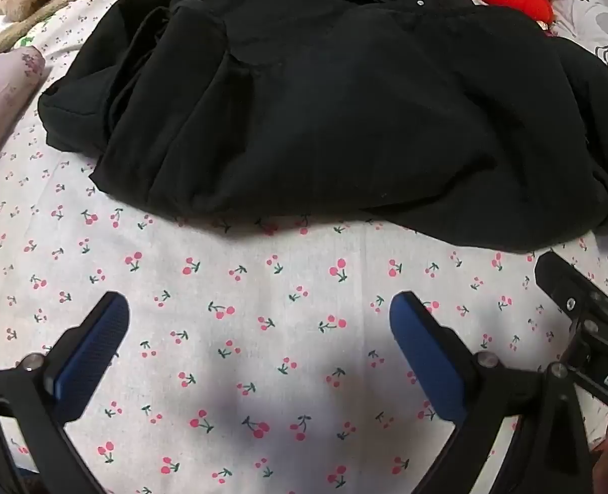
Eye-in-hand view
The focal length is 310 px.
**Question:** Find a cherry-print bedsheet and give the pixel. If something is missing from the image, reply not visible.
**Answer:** (270, 344)

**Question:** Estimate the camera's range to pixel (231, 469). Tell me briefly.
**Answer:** Around 14.5 cm.

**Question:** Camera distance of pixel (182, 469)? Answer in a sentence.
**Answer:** I'd say 14.0 cm.

